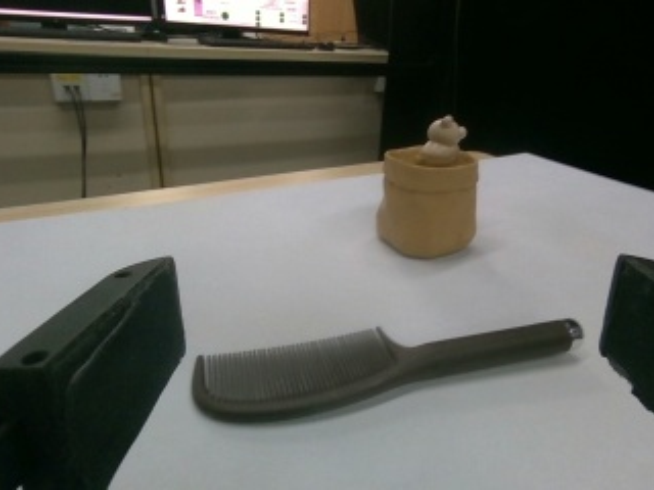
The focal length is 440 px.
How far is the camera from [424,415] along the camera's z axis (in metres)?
0.214

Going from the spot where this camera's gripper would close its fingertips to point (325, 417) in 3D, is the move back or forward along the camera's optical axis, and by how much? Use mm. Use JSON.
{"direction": "forward", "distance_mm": 98}

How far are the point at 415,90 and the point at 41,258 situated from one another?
4.285 ft

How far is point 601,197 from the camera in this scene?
532 millimetres

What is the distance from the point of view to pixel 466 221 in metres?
0.357

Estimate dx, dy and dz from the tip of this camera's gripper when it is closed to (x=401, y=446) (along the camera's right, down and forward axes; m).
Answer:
(0.019, 0.084, 0.086)

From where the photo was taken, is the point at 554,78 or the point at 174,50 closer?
the point at 554,78

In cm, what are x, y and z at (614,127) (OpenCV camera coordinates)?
(64.9, -26.6, 96.9)

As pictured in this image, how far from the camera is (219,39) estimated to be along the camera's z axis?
1.550 metres

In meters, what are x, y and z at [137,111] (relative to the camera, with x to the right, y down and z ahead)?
(-0.577, -0.409, 1.369)

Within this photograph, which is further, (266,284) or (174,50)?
(174,50)

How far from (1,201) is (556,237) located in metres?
1.437

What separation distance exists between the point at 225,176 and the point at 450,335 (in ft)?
4.780

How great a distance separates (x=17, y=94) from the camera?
3.933ft

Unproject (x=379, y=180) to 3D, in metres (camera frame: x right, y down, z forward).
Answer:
(0.063, -0.077, 0.530)

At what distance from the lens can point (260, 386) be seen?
22.0 centimetres

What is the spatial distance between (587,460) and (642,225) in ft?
1.185

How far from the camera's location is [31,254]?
330mm

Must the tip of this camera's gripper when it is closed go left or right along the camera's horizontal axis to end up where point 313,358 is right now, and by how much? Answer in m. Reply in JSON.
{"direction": "left", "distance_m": 0.022}

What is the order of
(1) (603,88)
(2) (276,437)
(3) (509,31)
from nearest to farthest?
(2) (276,437) < (1) (603,88) < (3) (509,31)

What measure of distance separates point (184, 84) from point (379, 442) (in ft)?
4.727

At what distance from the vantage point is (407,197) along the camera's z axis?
1.104 feet

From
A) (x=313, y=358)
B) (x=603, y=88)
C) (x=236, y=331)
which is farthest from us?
(x=603, y=88)

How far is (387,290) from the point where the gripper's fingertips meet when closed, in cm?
20.6

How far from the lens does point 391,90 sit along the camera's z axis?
4.620 feet

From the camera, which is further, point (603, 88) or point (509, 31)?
point (509, 31)

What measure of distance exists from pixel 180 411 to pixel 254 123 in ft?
4.890
